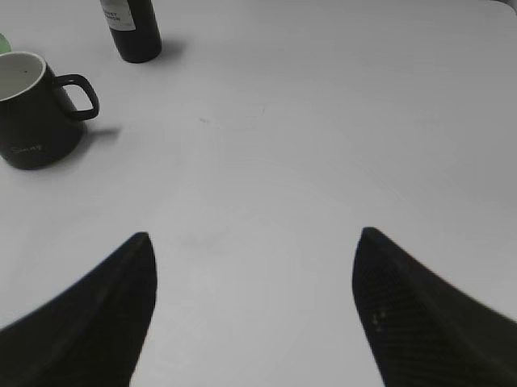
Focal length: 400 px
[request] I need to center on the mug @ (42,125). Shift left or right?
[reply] Left.
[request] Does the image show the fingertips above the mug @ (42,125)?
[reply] No.
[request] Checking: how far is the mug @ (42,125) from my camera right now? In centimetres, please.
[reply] 38.8 cm.
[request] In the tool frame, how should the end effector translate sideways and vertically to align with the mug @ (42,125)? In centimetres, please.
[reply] 20.2 cm to the left / 4.0 cm down.
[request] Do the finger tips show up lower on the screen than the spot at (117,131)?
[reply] Yes.
